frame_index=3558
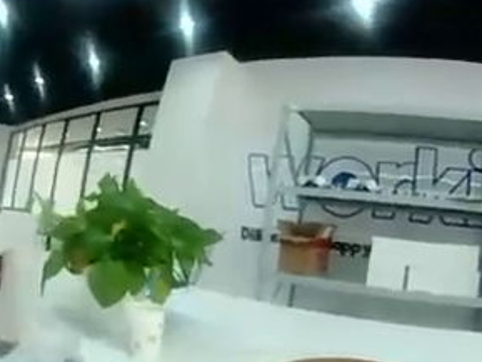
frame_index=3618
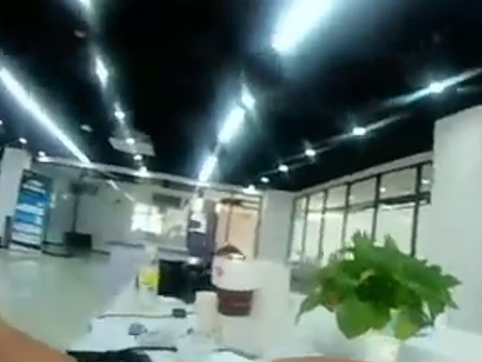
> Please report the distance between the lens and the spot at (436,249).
3.00 meters
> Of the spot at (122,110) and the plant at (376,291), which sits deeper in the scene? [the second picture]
the spot at (122,110)
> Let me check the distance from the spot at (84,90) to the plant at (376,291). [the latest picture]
4.73 meters
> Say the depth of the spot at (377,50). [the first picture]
2.95 meters
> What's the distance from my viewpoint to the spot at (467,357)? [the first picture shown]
0.57 meters
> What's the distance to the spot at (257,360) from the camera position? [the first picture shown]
0.57 meters
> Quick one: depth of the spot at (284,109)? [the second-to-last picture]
2.35 meters
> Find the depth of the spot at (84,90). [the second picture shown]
4.41 meters
